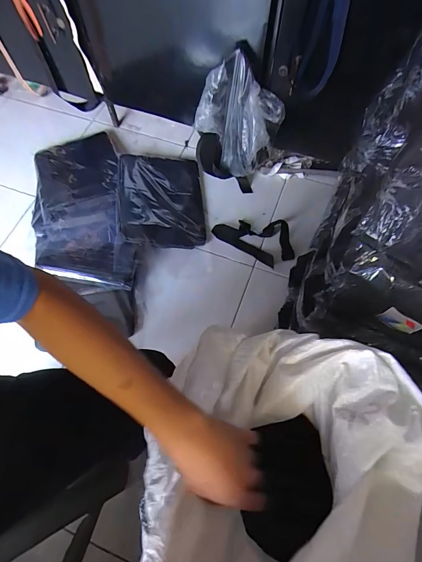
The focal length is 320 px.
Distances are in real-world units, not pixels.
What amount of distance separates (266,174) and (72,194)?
664 mm

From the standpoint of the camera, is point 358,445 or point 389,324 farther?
point 389,324

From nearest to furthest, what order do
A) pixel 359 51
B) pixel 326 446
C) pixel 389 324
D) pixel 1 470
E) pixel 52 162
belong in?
pixel 1 470 → pixel 326 446 → pixel 389 324 → pixel 359 51 → pixel 52 162

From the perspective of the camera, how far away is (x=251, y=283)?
100.9 centimetres

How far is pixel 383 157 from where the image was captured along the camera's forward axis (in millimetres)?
670

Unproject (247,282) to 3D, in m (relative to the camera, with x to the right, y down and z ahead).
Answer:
(0.115, 0.004, 1.013)

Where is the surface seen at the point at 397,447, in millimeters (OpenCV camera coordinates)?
(212, 189, 363)

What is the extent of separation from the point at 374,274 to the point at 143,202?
2.476 ft

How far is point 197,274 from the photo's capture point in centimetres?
101.6

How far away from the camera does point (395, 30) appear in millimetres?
676

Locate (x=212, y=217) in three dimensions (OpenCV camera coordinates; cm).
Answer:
(0.6, -21.5, 108.8)

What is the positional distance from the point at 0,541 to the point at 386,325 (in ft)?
2.129

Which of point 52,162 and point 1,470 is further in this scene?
point 52,162

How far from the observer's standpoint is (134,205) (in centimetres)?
100.7

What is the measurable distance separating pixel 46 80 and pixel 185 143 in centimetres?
53.6

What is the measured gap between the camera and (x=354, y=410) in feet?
1.317

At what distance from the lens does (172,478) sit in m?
0.366

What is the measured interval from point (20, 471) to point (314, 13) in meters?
0.904

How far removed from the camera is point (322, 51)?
0.720 meters

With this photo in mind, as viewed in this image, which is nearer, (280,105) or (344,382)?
(344,382)

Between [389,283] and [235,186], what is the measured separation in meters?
0.725

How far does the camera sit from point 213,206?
1.210 metres

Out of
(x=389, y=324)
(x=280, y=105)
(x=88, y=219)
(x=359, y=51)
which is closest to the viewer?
(x=389, y=324)
